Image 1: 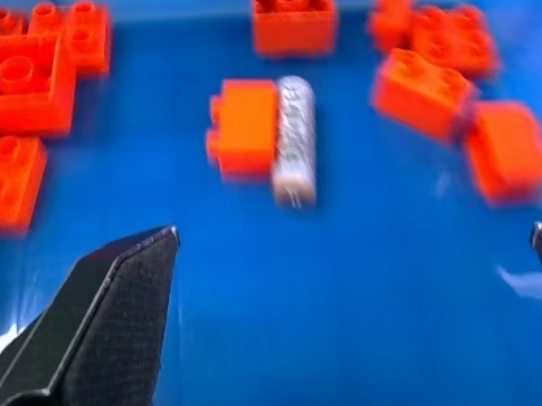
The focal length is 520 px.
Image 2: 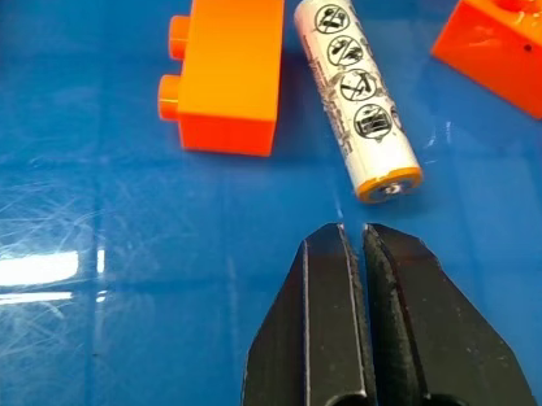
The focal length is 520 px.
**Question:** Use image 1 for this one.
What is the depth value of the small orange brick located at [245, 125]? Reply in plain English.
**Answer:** The small orange brick located at [245, 125] has a depth from the camera of 17.6 cm.

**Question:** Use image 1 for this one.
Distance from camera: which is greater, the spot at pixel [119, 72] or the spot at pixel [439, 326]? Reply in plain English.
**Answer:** Given the spot at pixel [119, 72] and the spot at pixel [439, 326], the farther one from the lens is the spot at pixel [119, 72].

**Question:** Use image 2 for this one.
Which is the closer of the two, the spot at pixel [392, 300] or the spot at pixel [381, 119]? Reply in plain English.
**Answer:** Of the spot at pixel [392, 300] and the spot at pixel [381, 119], the lower depth value goes to the spot at pixel [392, 300].

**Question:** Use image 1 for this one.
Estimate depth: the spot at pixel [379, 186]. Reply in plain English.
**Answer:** From the lens, the spot at pixel [379, 186] is about 18.1 cm away.

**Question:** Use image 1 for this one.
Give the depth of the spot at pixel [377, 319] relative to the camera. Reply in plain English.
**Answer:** Looking through the camera, the spot at pixel [377, 319] is about 15.6 cm away.

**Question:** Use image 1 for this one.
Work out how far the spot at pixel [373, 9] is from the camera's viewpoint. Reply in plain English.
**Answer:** The spot at pixel [373, 9] has a depth from the camera of 22.0 cm.

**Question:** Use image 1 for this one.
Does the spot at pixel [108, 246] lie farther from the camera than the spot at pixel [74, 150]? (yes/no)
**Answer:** no

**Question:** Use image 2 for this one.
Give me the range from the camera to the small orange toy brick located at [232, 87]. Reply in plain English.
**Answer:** In camera coordinates, the small orange toy brick located at [232, 87] has a depth of 11.0 cm.

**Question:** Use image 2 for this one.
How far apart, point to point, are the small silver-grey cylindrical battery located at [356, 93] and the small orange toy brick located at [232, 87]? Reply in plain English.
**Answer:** The straight-line distance between the small silver-grey cylindrical battery located at [356, 93] and the small orange toy brick located at [232, 87] is 2.9 cm.

